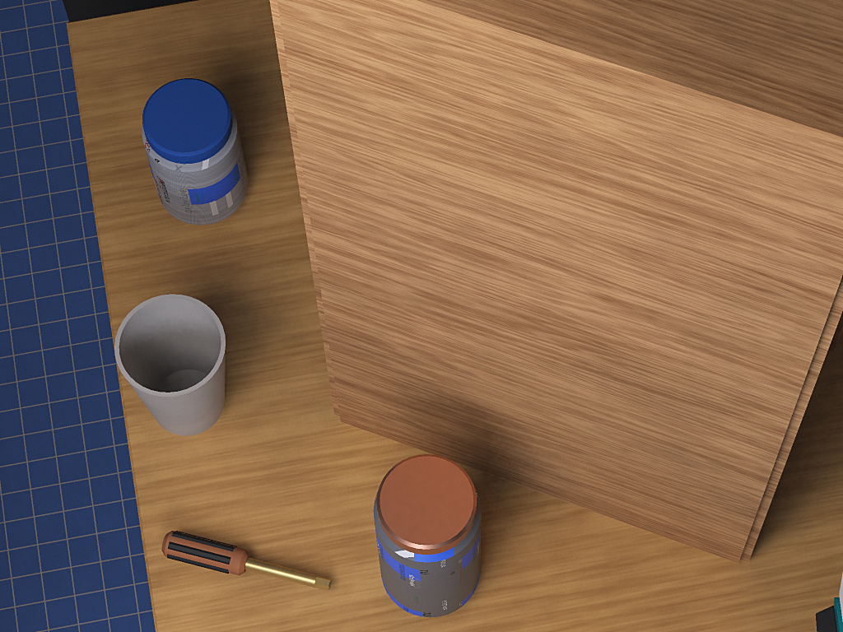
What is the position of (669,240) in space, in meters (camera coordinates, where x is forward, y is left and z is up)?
(1.126, -0.124, 0.038)

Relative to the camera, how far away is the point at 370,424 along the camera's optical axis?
1546 mm

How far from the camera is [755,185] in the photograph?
1043mm

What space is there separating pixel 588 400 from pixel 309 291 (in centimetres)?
31.2

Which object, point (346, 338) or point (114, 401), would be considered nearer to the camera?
point (346, 338)

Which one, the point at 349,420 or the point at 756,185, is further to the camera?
the point at 349,420

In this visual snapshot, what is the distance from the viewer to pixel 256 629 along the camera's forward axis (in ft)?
4.941

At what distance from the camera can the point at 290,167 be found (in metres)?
1.643

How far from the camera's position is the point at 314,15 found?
1056 millimetres

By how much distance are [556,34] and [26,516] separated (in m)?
1.379

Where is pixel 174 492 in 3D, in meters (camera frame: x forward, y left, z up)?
(1.546, 0.169, -0.121)

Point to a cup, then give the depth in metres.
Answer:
[174, 361], 1.565 metres

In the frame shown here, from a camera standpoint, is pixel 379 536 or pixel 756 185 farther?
pixel 379 536

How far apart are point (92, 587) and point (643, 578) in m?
0.861

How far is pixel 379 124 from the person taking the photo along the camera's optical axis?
1132 mm

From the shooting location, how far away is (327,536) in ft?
5.022

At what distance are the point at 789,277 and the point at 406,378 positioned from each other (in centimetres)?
38.2

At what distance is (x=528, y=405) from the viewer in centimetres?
140.2
